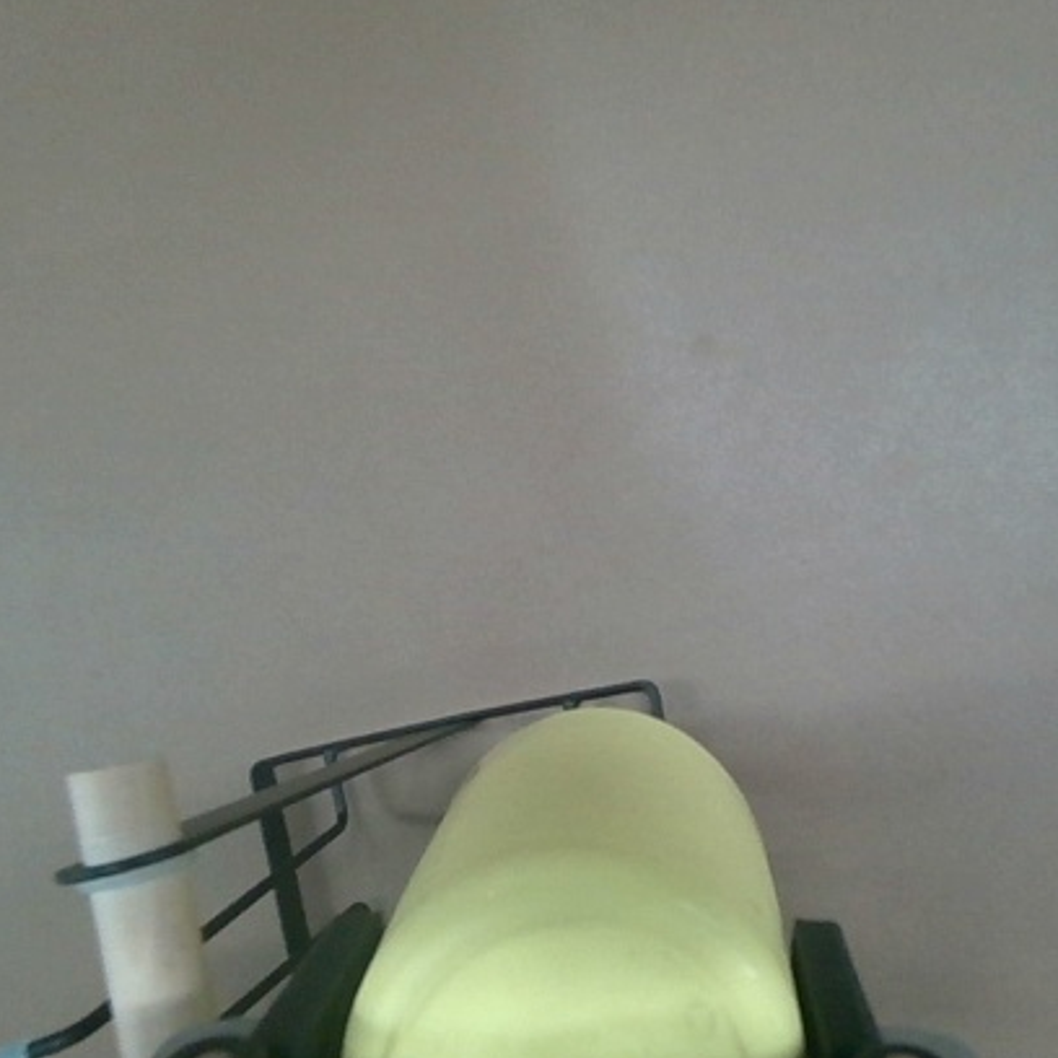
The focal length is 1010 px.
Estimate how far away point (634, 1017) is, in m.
0.114
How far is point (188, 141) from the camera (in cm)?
33.0
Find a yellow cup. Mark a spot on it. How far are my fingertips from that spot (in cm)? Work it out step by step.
Where the fingertips would meet: at (594, 965), depth ≈ 16.4 cm
Yellow cup: at (576, 1038), depth ≈ 11.4 cm
Forward = object depth − fingertip depth = 11.4 − 16.4 = -5.0 cm
Right of the fingertips ≈ 0.1 cm
Down from the fingertips ≈ -1.0 cm
Distance = √(forward² + right² + down²) = √((-5.0)² + 0.1² + (-1.0)²) = 5.1 cm
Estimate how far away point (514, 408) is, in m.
0.319
